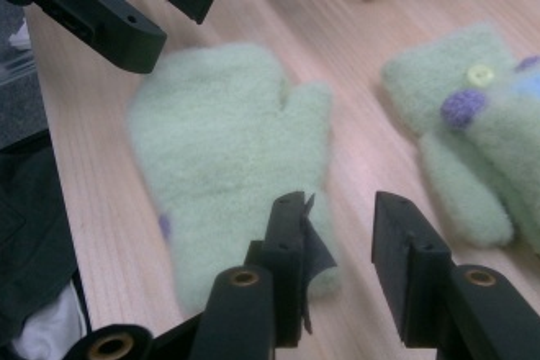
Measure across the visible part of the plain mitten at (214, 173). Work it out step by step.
Real size ~ 7.5 cm
Edges: (149, 193), (330, 140)
Size in the image = sqrt((330 - 149)**2 + (193 - 140)**2) = 189 px
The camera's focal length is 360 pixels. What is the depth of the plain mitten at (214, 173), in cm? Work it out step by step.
Depth = focal length * real size / size in the image = 360 * 7.5 / 189 = 14.3 cm
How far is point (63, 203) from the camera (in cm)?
27.0
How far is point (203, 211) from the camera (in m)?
0.132
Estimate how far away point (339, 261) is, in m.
0.134
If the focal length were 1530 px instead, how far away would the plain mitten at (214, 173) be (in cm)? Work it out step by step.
Depth = focal length * real size / size in the image = 1530 * 7.5 / 189 = 60.7 cm
